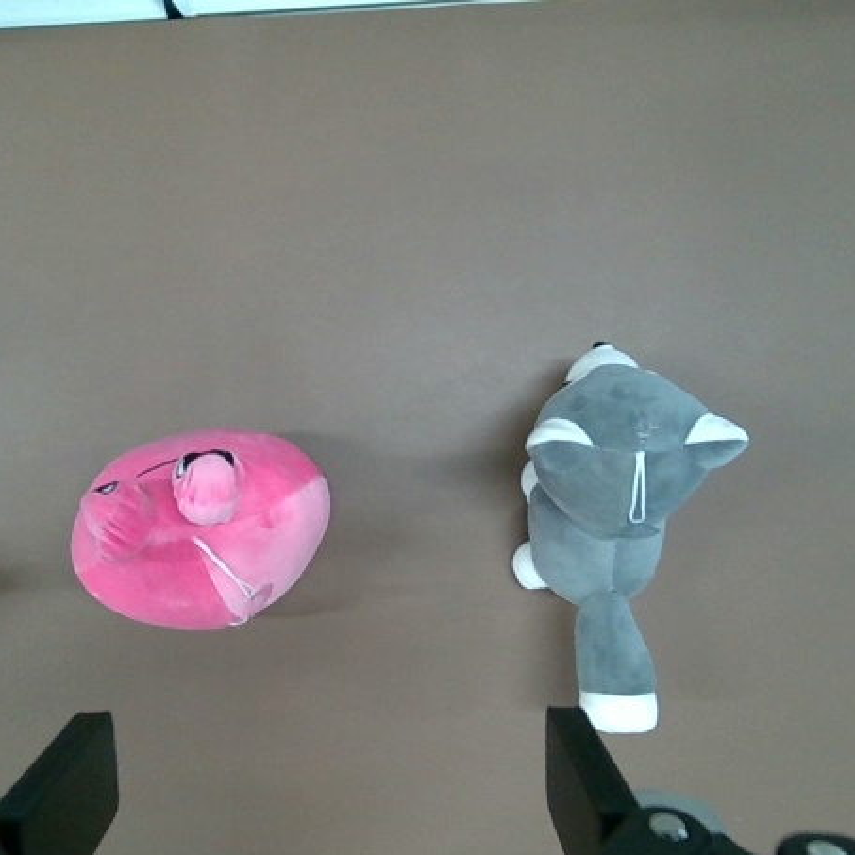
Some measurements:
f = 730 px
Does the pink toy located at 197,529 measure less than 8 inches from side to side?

yes

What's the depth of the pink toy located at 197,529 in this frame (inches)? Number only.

17.9

